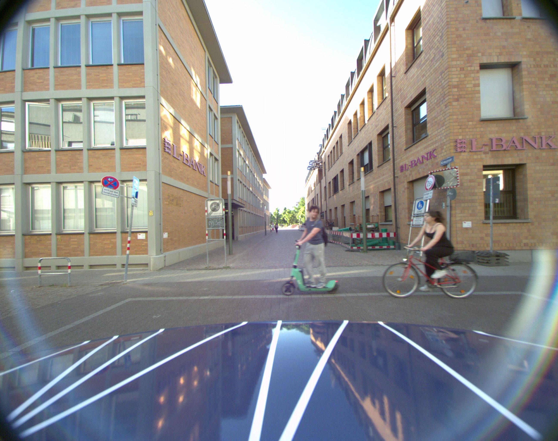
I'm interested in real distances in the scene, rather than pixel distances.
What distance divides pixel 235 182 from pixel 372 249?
14853 mm

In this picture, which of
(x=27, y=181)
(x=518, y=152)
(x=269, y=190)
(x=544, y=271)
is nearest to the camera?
(x=544, y=271)

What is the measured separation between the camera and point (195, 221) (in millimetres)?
11004

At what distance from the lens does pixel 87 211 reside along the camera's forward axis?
7511 mm

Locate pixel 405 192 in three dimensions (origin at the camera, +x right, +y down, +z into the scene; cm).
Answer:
(638, -153, 996)

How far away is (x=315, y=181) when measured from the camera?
129 ft

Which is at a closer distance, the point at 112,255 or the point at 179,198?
the point at 112,255

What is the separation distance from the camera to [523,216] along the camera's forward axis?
721 cm

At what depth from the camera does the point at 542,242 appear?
7034mm

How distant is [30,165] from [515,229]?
18.2m

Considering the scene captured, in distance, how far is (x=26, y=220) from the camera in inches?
300

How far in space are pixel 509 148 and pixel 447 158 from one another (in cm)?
204

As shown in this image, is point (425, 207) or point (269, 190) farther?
point (269, 190)

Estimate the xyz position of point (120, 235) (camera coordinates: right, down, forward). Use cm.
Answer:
(-612, 47, 750)

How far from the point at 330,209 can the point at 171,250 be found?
22625 mm

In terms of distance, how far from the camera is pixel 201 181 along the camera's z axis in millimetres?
11960

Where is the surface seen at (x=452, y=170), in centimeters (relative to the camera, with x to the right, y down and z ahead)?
(627, -191, 711)

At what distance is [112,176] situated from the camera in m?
7.38

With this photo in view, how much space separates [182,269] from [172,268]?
2.16 ft

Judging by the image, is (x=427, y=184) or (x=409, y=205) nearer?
(x=427, y=184)

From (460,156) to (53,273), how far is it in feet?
51.8

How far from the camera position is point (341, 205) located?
21.6m

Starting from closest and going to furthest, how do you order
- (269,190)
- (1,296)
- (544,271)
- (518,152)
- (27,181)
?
1. (1,296)
2. (544,271)
3. (518,152)
4. (27,181)
5. (269,190)
